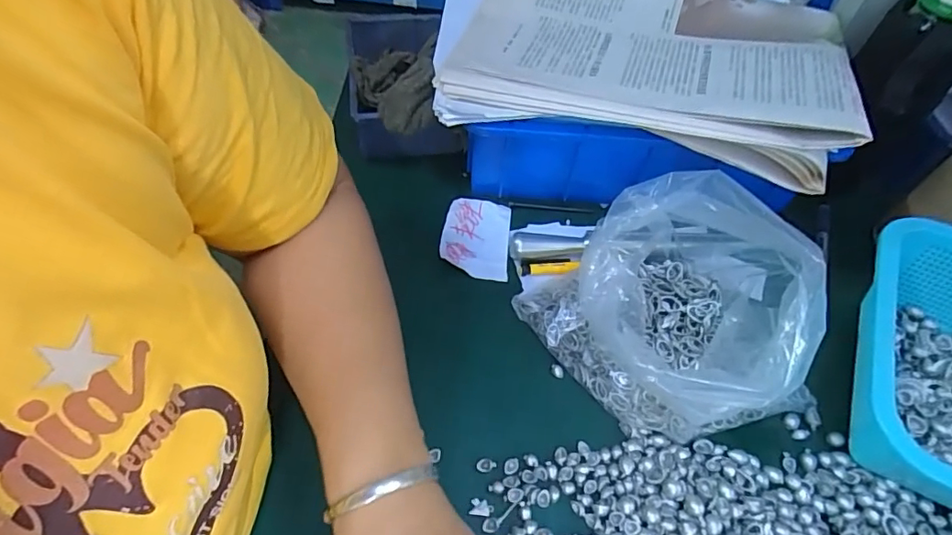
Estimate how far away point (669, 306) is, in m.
0.296
